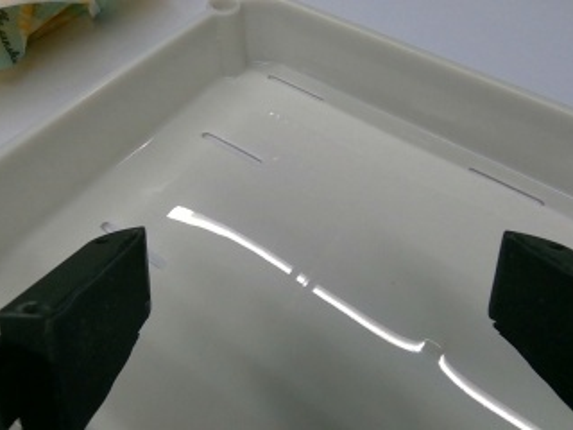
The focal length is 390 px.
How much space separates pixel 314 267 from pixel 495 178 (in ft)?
0.316

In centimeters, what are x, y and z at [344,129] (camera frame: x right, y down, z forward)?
(2.9, -4.2, 19.3)

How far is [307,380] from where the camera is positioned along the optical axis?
131mm

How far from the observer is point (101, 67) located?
21.5 centimetres

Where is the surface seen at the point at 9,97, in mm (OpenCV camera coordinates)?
(-144, -61, 199)

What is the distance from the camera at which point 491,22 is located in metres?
0.256

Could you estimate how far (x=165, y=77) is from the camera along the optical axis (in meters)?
0.178

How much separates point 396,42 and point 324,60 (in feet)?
0.125

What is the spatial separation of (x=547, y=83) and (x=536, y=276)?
19.5 cm

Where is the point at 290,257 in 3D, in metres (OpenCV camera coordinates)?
(0.002, 0.017, 0.155)

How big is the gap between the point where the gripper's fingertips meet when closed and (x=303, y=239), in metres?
0.047

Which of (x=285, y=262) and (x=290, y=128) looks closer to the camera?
(x=285, y=262)

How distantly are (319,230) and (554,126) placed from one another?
10.5cm

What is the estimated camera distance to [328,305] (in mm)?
145

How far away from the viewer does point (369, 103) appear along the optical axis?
0.201 meters

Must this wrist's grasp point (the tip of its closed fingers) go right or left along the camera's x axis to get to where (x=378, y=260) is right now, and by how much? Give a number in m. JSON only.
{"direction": "right", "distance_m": 0.029}

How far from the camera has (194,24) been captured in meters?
0.180

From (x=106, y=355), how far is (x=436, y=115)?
173 mm

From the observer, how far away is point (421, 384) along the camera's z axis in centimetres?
13.1

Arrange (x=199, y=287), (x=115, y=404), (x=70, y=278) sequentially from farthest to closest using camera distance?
1. (x=199, y=287)
2. (x=115, y=404)
3. (x=70, y=278)

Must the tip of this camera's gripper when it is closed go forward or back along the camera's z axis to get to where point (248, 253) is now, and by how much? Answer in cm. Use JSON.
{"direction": "forward", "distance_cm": 4.2}

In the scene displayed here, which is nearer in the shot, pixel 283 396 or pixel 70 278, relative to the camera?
pixel 70 278

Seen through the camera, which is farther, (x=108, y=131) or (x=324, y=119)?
(x=324, y=119)

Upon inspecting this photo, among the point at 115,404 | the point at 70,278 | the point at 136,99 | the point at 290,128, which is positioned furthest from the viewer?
the point at 290,128

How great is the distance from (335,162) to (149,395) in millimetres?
121

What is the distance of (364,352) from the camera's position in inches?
5.36

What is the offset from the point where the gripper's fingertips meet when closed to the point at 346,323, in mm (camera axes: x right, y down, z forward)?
(15, 33, 29)
